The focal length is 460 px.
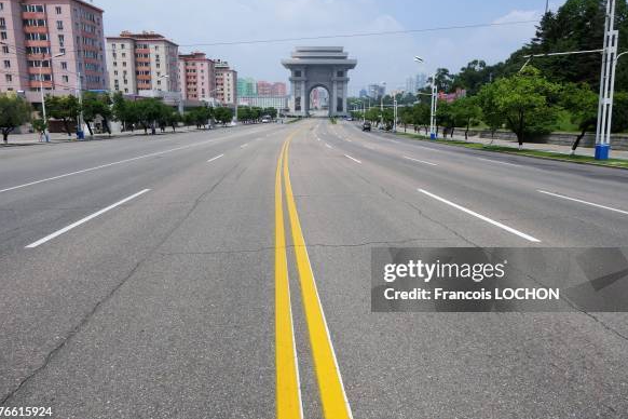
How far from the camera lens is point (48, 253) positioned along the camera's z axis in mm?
6261

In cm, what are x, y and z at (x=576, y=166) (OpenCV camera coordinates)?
(1261, -205, 2219)

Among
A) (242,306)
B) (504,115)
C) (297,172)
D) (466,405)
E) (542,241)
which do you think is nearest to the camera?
(466,405)

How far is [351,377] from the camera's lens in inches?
130

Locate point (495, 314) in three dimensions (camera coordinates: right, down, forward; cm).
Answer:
(172, 100, 439)

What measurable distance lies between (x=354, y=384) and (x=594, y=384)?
1.67 metres

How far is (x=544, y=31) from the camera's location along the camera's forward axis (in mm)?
78475

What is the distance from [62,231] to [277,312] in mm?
4949

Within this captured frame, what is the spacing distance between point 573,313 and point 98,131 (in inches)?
2990

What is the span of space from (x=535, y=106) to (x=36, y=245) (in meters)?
31.3

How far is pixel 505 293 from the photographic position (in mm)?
4911

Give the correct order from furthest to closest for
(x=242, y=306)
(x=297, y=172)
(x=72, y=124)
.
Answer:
(x=72, y=124) → (x=297, y=172) → (x=242, y=306)

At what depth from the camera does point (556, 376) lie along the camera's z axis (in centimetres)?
334

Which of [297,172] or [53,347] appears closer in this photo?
[53,347]

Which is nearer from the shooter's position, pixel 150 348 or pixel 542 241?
pixel 150 348

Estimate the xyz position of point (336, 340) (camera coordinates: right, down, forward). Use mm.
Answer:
(182, 1081, 3811)

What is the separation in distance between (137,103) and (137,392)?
221 feet

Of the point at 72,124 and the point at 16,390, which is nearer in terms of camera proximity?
the point at 16,390

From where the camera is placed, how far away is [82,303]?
4.53m

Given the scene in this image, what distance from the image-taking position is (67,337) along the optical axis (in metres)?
3.86

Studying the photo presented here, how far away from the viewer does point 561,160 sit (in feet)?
84.2

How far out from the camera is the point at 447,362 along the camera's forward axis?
11.5ft

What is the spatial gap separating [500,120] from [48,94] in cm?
6338
